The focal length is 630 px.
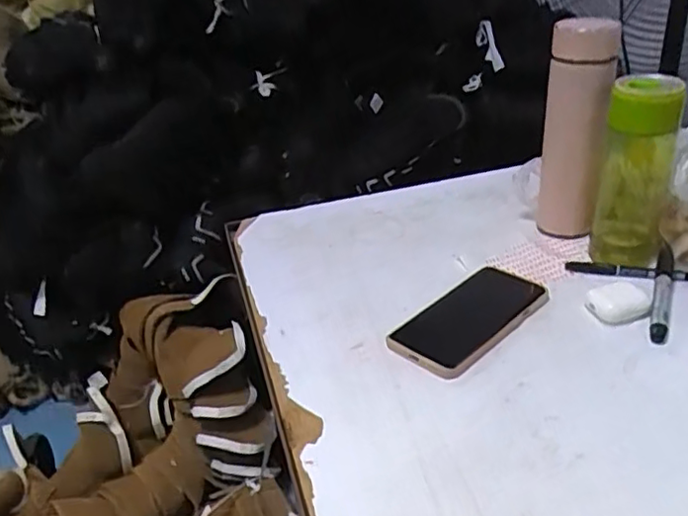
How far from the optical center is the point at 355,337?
59.2cm

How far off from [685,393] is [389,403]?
0.240 metres

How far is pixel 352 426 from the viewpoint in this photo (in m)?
0.493

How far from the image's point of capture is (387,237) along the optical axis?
0.784m

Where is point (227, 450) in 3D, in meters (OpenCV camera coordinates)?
(-0.240, 0.398, 1.289)

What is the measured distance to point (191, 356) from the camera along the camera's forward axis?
1.407 metres

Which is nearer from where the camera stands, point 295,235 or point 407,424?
point 407,424

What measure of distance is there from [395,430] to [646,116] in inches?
14.80

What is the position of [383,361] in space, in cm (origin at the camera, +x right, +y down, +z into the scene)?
(3.5, 9.3, 56.1)

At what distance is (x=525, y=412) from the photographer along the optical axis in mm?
494

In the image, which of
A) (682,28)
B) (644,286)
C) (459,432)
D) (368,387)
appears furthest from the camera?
(682,28)

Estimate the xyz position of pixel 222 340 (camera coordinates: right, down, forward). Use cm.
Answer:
(-27.1, 18.5, 139.9)

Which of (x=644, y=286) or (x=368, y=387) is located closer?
(x=368, y=387)

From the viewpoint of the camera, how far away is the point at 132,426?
1.518 meters

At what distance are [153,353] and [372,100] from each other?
35.33 inches

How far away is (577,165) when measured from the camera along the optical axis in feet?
2.304

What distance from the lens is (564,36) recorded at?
0.636 metres

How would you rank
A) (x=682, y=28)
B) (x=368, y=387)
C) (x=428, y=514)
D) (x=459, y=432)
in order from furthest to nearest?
(x=682, y=28) > (x=368, y=387) > (x=459, y=432) > (x=428, y=514)

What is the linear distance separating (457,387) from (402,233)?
29.5cm

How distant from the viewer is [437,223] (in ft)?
2.548

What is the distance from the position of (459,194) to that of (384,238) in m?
0.140

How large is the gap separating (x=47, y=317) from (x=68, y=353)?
107 mm

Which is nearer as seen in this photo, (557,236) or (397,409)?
(397,409)
